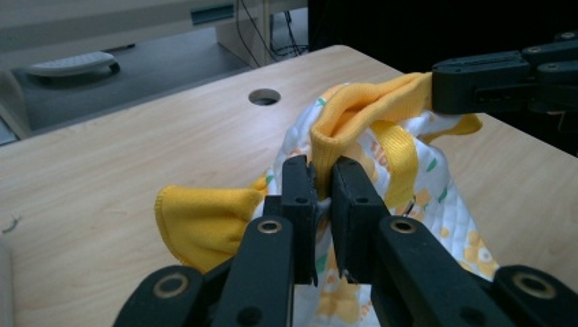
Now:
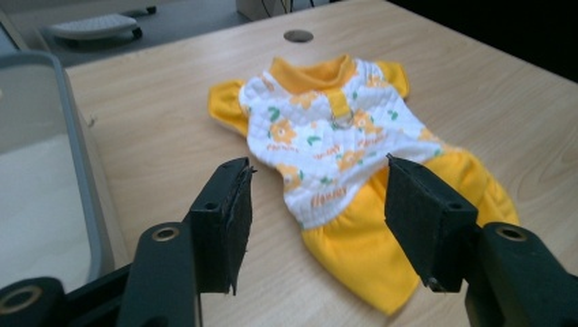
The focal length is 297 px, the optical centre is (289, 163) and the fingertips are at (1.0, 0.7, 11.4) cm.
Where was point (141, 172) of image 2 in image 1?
[62, 297]
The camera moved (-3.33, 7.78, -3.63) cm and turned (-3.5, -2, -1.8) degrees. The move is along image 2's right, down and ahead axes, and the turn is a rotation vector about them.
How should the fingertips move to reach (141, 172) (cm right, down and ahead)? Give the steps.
In image 1: (62, 297)
Lens distortion: small
Corrected for the turn = (62, 297) rotated by (3.5, 2, 1.8) degrees = (80, 266)
Disparity in y = 266 - 172 = 94 px
Pixels from centre = 266 - 163 = 103 px
Depth = (focal length * move down - pixels from centre * move ahead) / disparity = (297 * 7.78 - 103 * (-3.63)) / 94 = (2310.66 - (-373.89)) / 94 = 2684.55 / 94 = 28.6 cm
Right of the camera = (x - centre x) * depth / focal length = (141 - 289) * 28.6 / 297 = -14.3 cm
Down from the camera = (y - centre y) * depth / focal length = (172 - 163) * 28.6 / 297 = 0.9 cm
From the fingertips = (right, down, depth) - fingertips = (-14.3, 0.9, 28.6) - (1.0, 0.7, 11.4) = (-15.3, 0.2, 17.2) cm
Between the fingers? no
